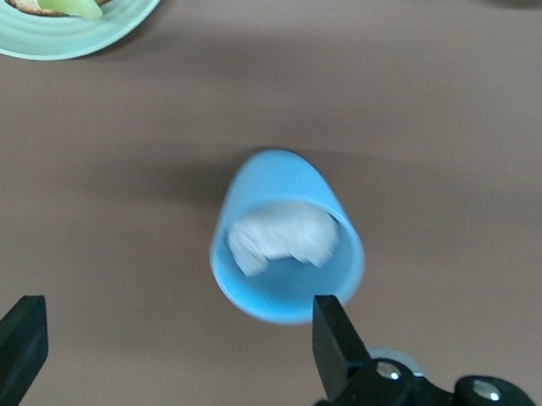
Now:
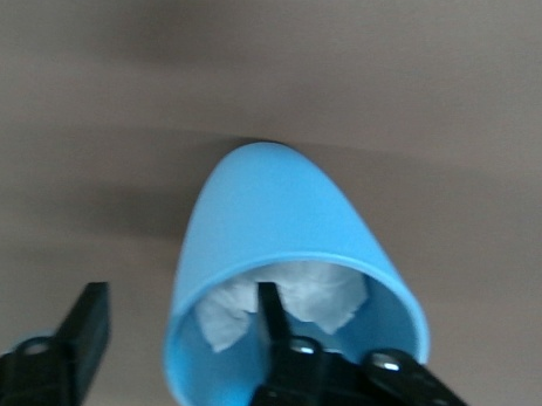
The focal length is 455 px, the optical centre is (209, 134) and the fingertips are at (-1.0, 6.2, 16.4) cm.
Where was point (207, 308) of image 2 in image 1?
[238, 247]
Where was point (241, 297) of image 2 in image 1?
[261, 246]
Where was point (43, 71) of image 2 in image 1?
[134, 107]
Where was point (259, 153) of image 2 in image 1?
[270, 155]
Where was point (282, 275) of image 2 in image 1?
[285, 230]
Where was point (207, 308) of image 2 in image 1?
[237, 247]
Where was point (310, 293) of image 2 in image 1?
[304, 242]
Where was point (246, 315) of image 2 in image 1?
[265, 259]
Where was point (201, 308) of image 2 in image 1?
[234, 246]
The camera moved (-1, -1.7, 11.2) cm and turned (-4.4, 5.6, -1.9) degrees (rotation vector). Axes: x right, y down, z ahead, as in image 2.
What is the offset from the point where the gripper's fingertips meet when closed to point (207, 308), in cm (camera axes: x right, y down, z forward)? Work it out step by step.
Match in image 1: (238, 247)
Lens distortion: small
With the camera's turn undone = (238, 247) rotated by (4.4, -5.6, 1.9) degrees = (190, 211)
Parallax in y = 211 - 308 = -97 px
Pixels from centre = 211 - 134 = 77 px
Depth = (focal length * move down - pixels from centre * move ahead) / parallax = (455 * (-1.7) - 77 * 11.2) / (-97) = (-773.5 - 862.4) / (-97) = -1635.9 / (-97) = 16.9 cm
Right of the camera = (x - centre x) * depth / focal length = (207 - 209) * 16.9 / 455 = -0.1 cm
Down from the camera = (y - centre y) * depth / focal length = (308 - 134) * 16.9 / 455 = 6.5 cm
Offset = (right, down, depth) - fingertips = (-0.1, 6.5, 16.9) - (-1.0, 6.2, 16.4) = (0.9, 0.3, 0.5) cm
Would closing now pinch that exact spot? yes
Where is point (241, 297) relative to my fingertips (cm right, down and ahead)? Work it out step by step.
Match in image 1: (261, 246)
Lens distortion: small
With the camera's turn undone = (261, 246) rotated by (4.4, -5.6, 1.9) degrees = (213, 210)
Parallax in y = 210 - 297 = -87 px
Pixels from centre = 210 - 134 = 76 px
Depth = (focal length * move down - pixels from centre * move ahead) / parallax = (455 * (-1.7) - 76 * 11.2) / (-87) = (-773.5 - 851.2) / (-87) = -1624.7 / (-87) = 18.7 cm
Right of the camera = (x - centre x) * depth / focal length = (241 - 209) * 18.7 / 455 = 1.3 cm
Down from the camera = (y - centre y) * depth / focal length = (297 - 134) * 18.7 / 455 = 6.7 cm
Offset = (right, down, depth) - fingertips = (1.3, 6.7, 18.7) - (-1.0, 6.2, 16.4) = (2.3, 0.5, 2.3) cm
Would closing now pinch that exact spot? no
